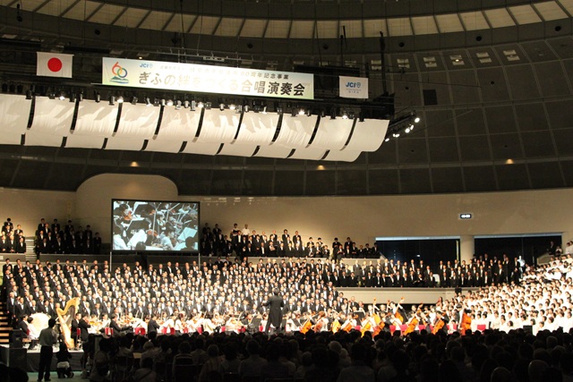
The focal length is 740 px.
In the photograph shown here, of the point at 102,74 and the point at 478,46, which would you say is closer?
the point at 102,74

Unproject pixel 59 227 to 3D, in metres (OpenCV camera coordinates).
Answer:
(-10.01, 1.62, 32.47)

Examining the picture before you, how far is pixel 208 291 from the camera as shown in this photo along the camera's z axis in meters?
27.5

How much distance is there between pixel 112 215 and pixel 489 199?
17.8m

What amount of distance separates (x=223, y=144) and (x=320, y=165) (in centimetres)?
1138

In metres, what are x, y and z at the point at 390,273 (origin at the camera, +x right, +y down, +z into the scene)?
(4.60, 3.63, 32.47)

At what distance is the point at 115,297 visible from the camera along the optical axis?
2628 centimetres

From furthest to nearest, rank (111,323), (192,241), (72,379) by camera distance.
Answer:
(192,241) > (111,323) > (72,379)

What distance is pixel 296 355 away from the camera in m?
10.3

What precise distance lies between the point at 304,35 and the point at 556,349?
23946mm

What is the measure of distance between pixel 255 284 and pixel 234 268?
1.61 m

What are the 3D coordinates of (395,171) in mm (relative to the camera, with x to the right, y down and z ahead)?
(5384, -975, 36438)

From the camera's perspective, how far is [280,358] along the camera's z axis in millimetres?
9125

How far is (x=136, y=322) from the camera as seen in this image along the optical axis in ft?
77.0

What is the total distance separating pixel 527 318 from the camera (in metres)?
23.3

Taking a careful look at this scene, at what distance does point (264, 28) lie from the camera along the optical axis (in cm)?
3005

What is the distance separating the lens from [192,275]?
96.7ft

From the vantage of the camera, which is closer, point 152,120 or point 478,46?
point 152,120

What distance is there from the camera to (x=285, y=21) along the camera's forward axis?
2948 centimetres

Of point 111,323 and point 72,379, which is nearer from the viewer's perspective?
point 72,379

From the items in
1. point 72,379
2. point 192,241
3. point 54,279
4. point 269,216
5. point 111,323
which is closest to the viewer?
point 72,379

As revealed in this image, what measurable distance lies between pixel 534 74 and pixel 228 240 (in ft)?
51.1

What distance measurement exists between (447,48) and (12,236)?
19392 mm
